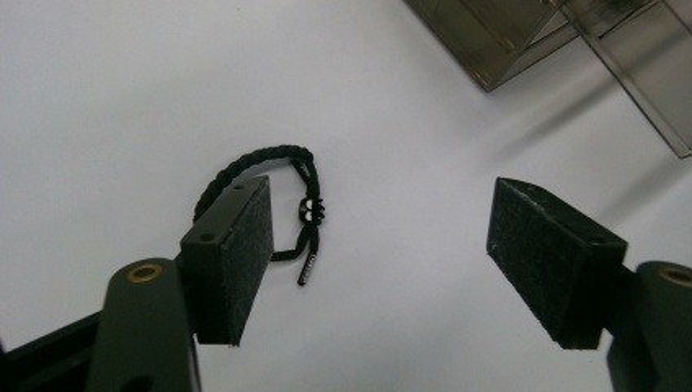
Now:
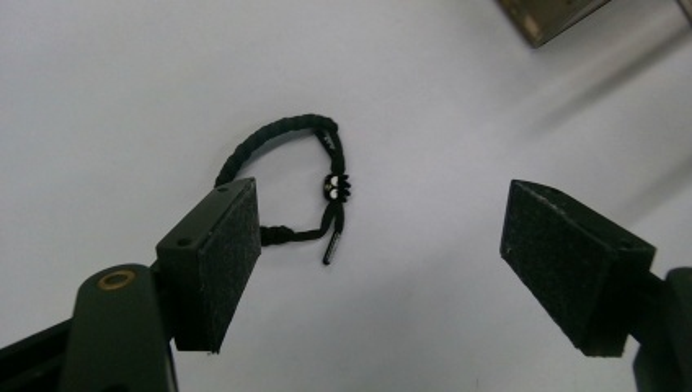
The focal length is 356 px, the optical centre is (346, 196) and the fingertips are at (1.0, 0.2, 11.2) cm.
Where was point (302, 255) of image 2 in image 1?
[279, 276]
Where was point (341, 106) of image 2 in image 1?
[316, 141]
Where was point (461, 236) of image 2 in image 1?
[430, 256]
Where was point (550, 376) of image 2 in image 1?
out of view
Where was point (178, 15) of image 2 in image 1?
[172, 62]
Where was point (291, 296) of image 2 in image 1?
[266, 317]
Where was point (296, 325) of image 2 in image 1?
[270, 348]
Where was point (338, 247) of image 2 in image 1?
[313, 268]
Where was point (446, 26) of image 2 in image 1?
[409, 74]
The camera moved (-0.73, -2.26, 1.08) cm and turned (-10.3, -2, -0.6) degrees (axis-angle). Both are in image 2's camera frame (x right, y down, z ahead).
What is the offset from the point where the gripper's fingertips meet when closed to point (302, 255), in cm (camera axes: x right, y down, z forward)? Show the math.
Match in image 1: (279, 276)
Lens distortion: small
With the camera's turn undone = (279, 276) rotated by (10.3, 2, 0.6) degrees = (293, 210)
Disparity in y = 210 - 255 = -45 px
Pixels from centre = 210 - 196 = 14 px
Depth = (focal length * move down - pixels from centre * move ahead) / disparity = (356 * (-2.26) - 14 * 1.08) / (-45) = (-804.56 - 15.12) / (-45) = -819.68 / (-45) = 18.2 cm
Right of the camera = (x - centre x) * depth / focal length = (302 - 346) * 18.2 / 356 = -2.2 cm
Down from the camera = (y - centre y) * depth / focal length = (255 - 196) * 18.2 / 356 = 3.0 cm
From the fingertips = (right, down, depth) - fingertips = (-2.2, 3.0, 18.2) - (1.0, 0.2, 11.2) = (-3.2, 2.8, 7.0) cm
Between the fingers? no
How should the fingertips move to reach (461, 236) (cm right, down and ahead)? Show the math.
Match in image 1: (430, 256)
Lens distortion: small
With the camera's turn undone = (430, 256) rotated by (10.3, 2, 0.6) degrees = (442, 193)
Disparity in y = 193 - 236 = -43 px
Pixels from centre = 193 - 196 = -3 px
Depth = (focal length * move down - pixels from centre * move ahead) / disparity = (356 * (-2.26) - (-3) * 1.08) / (-43) = (-804.56 - (-3.24)) / (-43) = -801.32 / (-43) = 18.6 cm
Right of the camera = (x - centre x) * depth / focal length = (461 - 346) * 18.6 / 356 = 6.0 cm
Down from the camera = (y - centre y) * depth / focal length = (236 - 196) * 18.6 / 356 = 2.1 cm
From the fingertips = (right, down, depth) - fingertips = (6.0, 2.1, 18.6) - (1.0, 0.2, 11.2) = (5.0, 1.9, 7.4) cm
Between the fingers? no
